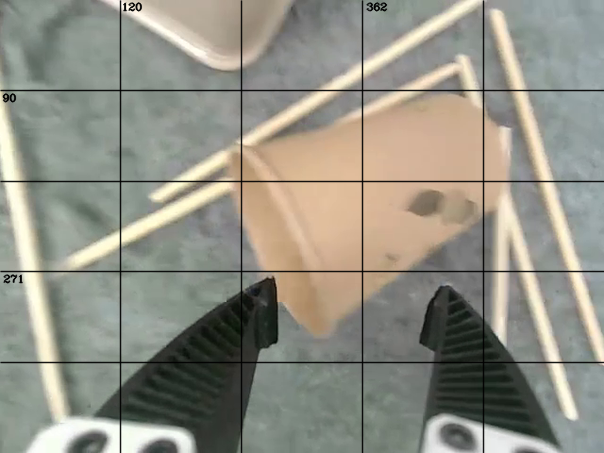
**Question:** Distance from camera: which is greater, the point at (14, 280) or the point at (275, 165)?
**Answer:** point at (14, 280)

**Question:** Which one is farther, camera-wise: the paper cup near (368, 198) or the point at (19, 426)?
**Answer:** point at (19, 426)

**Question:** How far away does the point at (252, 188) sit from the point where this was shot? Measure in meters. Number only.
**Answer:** 0.159

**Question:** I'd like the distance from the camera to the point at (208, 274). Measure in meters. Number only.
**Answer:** 0.185

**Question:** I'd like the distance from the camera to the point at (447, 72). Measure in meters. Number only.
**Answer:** 0.206

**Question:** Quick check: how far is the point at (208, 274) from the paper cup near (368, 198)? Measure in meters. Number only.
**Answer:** 0.087

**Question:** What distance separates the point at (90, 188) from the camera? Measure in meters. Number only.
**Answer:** 0.176

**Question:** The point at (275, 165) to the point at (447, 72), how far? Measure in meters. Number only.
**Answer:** 0.124

